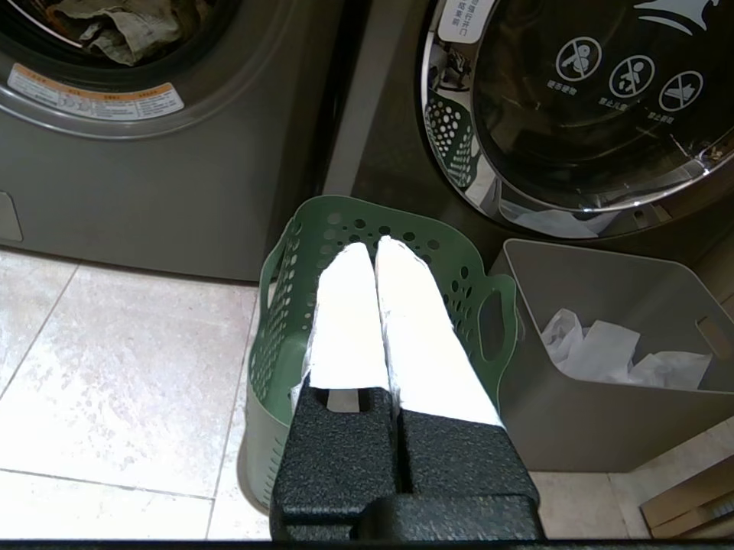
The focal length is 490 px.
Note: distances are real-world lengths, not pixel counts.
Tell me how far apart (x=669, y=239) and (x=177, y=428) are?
33.65 inches

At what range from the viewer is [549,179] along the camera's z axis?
30.06 inches

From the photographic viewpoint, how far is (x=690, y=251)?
899mm

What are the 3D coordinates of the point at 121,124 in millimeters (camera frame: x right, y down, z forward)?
(-360, -220, 695)

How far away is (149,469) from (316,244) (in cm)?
40.4

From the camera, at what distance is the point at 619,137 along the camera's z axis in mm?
713

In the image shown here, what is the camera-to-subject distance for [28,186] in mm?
753

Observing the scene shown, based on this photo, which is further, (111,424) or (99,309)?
(99,309)

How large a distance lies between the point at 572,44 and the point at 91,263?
0.859 m

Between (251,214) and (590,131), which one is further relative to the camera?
(251,214)

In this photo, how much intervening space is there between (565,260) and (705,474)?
374 millimetres

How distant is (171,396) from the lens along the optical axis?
0.758 metres

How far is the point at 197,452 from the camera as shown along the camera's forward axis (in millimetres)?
708

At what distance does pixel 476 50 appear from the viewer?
0.611 meters

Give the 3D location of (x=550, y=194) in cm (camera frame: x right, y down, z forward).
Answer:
(27.5, -12.3, 77.1)

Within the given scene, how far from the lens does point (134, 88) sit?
688 millimetres

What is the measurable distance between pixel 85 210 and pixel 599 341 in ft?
2.954

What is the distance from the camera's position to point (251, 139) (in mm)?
732

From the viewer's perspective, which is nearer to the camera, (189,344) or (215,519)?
(215,519)

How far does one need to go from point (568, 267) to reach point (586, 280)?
55mm

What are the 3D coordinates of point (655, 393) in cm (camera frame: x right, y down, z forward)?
(36.9, 15.2, 66.0)
